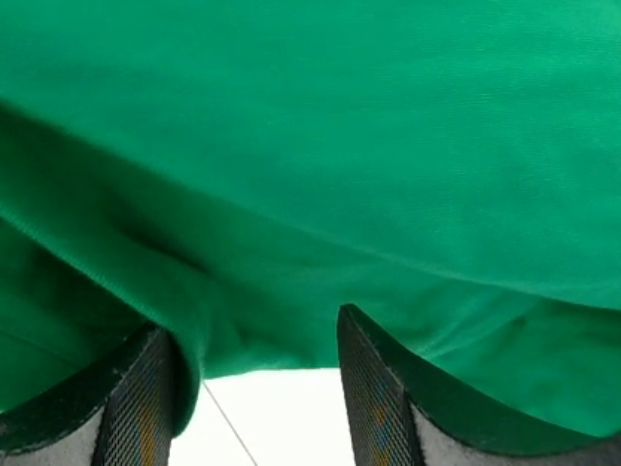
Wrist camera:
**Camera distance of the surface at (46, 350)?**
about 12.1 cm

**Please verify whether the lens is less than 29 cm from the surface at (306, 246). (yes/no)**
yes

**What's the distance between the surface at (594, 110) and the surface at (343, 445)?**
about 23.1 cm

